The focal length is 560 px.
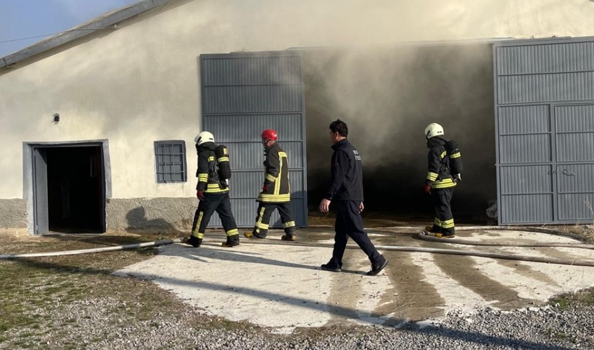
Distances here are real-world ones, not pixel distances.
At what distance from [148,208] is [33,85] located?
9.94 feet

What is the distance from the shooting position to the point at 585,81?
9.20 metres

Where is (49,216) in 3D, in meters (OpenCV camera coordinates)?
(-5.81, 0.98, 13.52)

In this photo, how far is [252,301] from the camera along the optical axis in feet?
17.7

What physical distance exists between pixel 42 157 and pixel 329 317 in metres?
8.06

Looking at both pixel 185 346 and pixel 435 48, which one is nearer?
pixel 185 346

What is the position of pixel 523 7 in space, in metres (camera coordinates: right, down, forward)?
(3.88, -2.87, 9.30)

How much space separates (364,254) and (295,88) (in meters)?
3.89

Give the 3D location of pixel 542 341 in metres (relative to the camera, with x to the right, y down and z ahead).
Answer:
(1.71, 1.16, 3.84)

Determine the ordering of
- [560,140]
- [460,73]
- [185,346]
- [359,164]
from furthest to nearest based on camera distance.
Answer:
1. [460,73]
2. [560,140]
3. [359,164]
4. [185,346]

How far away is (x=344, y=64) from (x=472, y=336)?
791 cm

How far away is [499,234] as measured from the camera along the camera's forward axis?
349 inches

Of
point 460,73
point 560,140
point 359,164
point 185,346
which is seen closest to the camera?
point 185,346

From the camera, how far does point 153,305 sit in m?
5.48

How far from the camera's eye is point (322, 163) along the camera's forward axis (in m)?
15.9

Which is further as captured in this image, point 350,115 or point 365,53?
point 350,115

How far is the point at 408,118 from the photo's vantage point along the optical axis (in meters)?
13.7

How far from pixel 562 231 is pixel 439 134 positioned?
260 centimetres

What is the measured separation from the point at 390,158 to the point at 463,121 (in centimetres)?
248

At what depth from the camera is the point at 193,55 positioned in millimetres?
10058

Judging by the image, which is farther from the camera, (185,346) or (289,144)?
(289,144)

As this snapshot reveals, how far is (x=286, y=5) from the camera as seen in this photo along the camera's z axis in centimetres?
981

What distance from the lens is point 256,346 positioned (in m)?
4.13
